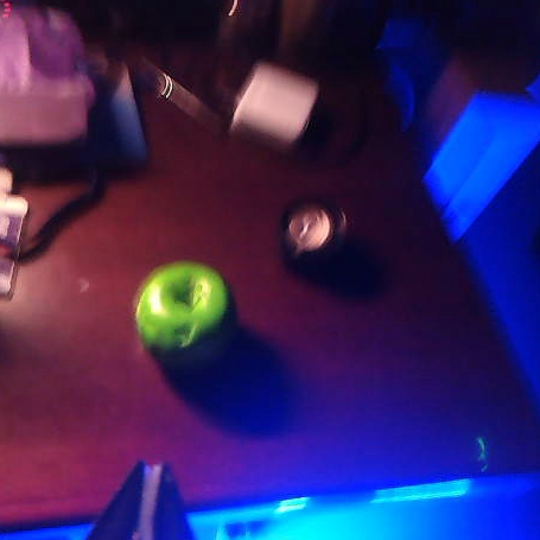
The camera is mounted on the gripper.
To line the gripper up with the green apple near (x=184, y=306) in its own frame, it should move 8 mm to the left and 151 mm down.
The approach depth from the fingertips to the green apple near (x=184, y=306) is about 272 mm.
